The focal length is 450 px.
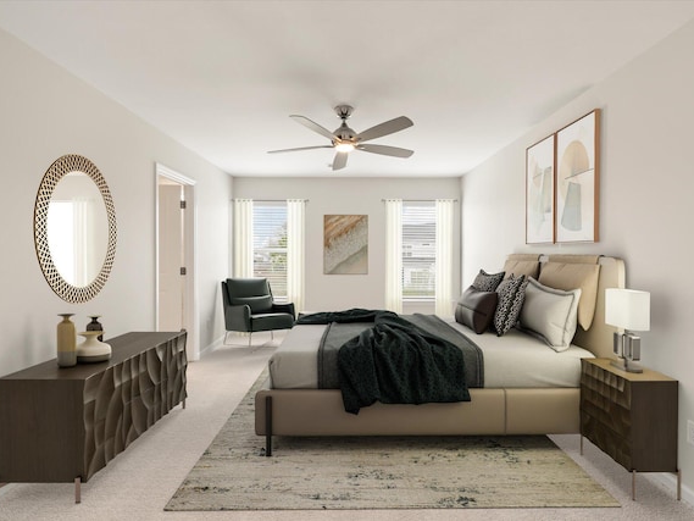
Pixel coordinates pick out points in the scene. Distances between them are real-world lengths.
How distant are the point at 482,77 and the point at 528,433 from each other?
247cm

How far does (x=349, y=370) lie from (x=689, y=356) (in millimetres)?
1923

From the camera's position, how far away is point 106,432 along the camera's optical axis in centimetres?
258

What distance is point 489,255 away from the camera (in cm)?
574

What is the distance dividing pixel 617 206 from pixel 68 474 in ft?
12.0

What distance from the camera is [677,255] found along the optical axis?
2424 millimetres

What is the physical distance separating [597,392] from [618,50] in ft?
6.82

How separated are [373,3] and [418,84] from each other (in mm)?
1134

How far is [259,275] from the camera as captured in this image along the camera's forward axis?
731cm

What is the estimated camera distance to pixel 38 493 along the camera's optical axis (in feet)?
8.23

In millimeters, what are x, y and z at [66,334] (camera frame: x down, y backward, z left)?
(424, -2597, 1597)

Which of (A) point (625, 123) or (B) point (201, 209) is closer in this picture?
(A) point (625, 123)

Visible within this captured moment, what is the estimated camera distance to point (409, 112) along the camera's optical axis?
389 centimetres

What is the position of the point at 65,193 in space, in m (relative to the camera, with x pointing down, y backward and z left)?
(-0.45, -3.03, 1.87)

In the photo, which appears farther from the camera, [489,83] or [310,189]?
[310,189]

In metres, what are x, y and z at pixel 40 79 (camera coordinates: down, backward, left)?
(-1.10, -2.79, 1.87)

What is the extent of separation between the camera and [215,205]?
633cm

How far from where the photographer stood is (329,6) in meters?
2.23

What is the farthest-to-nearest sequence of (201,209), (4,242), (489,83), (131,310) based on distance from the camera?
(201,209) → (131,310) → (489,83) → (4,242)

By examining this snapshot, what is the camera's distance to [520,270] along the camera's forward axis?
4.24 m

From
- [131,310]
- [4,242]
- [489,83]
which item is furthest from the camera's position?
[131,310]

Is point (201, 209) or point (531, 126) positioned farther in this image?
point (201, 209)

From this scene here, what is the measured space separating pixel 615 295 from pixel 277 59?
2503mm
